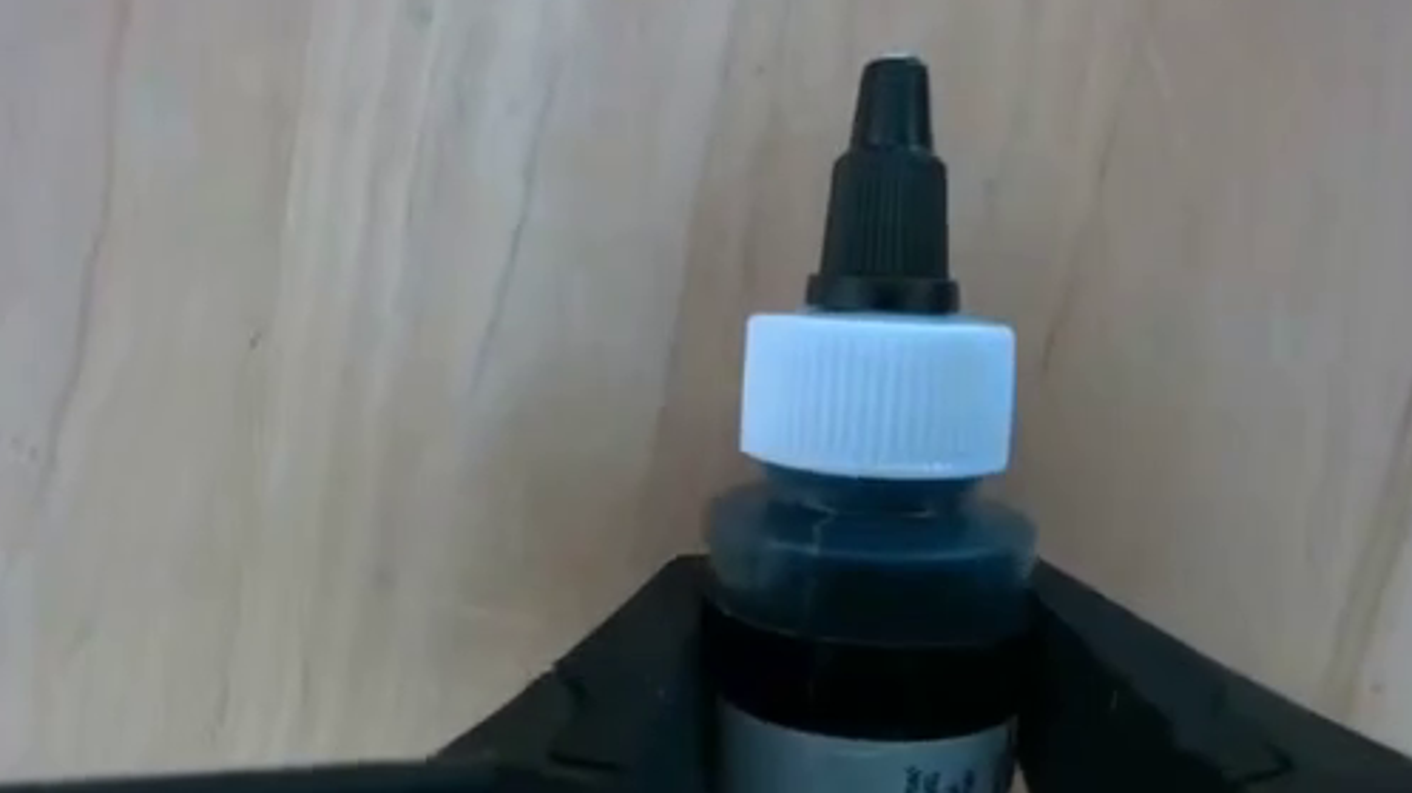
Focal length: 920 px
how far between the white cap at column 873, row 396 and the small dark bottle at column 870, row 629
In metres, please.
0.020 m
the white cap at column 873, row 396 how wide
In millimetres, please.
14 mm
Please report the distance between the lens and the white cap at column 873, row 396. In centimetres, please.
7.7 cm
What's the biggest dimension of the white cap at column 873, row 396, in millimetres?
24 mm
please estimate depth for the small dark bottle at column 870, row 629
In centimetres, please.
7.8 cm
